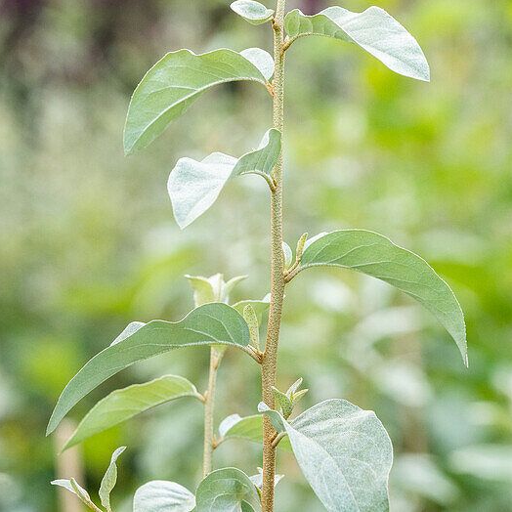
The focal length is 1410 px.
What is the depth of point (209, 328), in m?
0.48
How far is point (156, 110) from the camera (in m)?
0.48
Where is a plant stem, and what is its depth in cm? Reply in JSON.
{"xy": [210, 408], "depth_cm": 54.0}
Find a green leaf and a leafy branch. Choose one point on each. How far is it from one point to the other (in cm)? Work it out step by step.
Green leaf: at (150, 347), depth ~ 48.1 cm
Leafy branch: at (221, 322), depth ~ 48.7 cm
Offset across the image ~ 2.4 cm
Depth offset = 48.7 - 48.1 = 0.6 cm
Distance = sqrt(offset across the image**2 + depth offset**2) = sqrt(2.4**2 + 0.6**2) = 2.5 cm
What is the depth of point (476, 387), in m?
1.85
